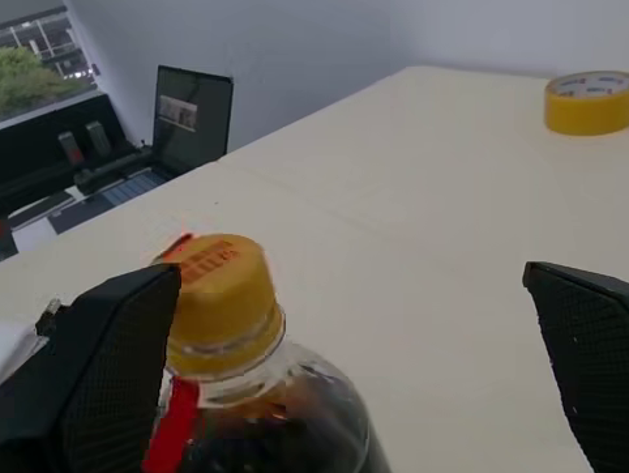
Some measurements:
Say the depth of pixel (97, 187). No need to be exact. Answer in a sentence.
Measured from the camera, pixel (97, 187) is 40 inches away.
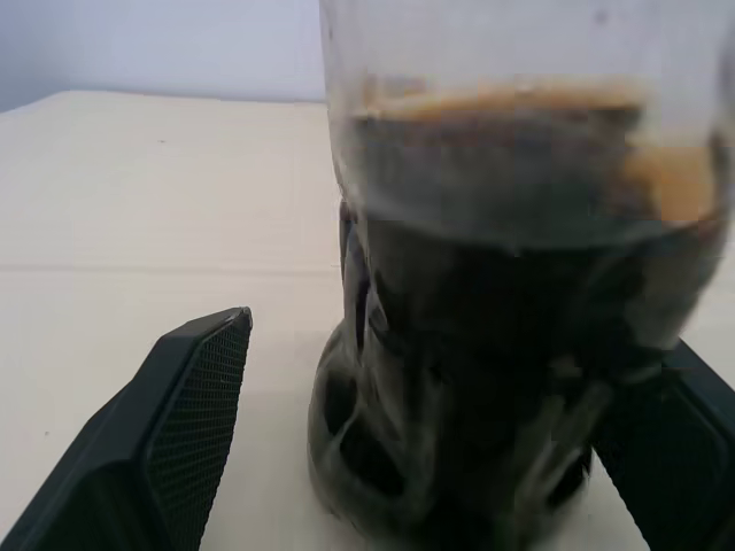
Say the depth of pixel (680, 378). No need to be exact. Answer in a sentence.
Measured from the camera, pixel (680, 378) is 3 inches away.
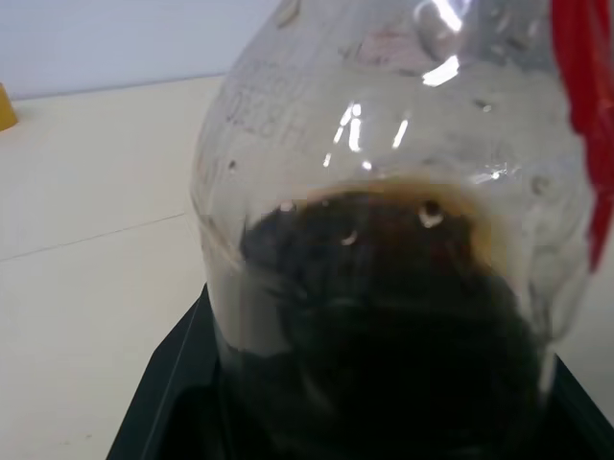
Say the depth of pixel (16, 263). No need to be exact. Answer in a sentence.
Measured from the camera, pixel (16, 263) is 9 inches away.
